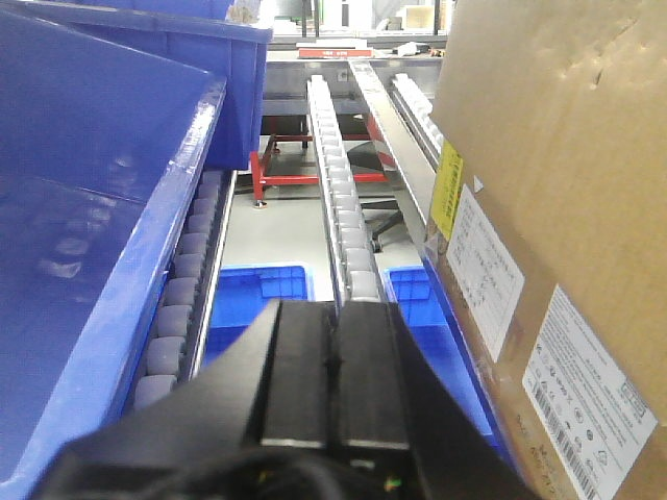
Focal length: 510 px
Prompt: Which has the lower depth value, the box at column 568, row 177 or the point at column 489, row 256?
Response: The box at column 568, row 177

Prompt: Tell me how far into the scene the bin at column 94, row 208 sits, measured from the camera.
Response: Roughly 525 millimetres

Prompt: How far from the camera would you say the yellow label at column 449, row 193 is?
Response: Roughly 357 millimetres

